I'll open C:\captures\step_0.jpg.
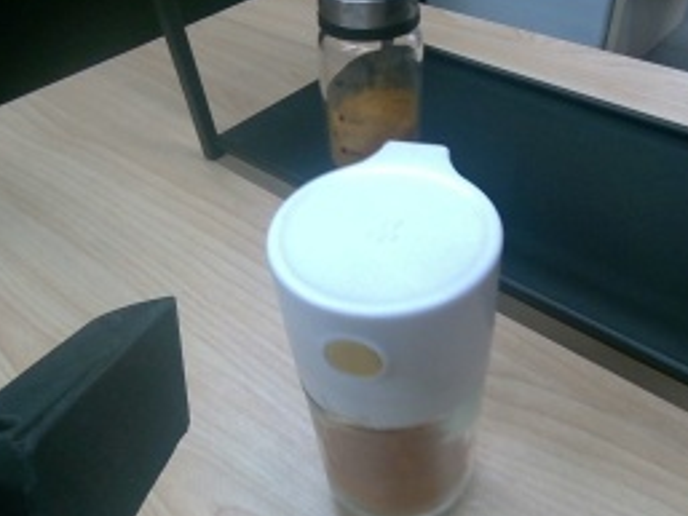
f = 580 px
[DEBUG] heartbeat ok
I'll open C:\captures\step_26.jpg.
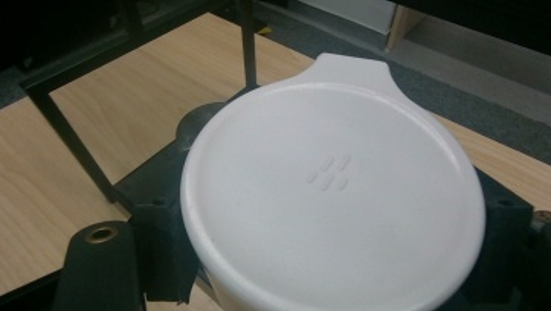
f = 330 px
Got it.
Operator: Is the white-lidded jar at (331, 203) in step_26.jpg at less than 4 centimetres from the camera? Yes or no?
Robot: no
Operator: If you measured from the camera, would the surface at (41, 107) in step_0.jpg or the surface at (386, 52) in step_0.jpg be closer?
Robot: It looks like the surface at (386, 52) in step_0.jpg is nearer.
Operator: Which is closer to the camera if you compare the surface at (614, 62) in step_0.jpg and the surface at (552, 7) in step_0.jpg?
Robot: The surface at (614, 62) in step_0.jpg is closer.
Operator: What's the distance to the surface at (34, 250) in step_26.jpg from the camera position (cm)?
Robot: That's 27.9 centimetres.
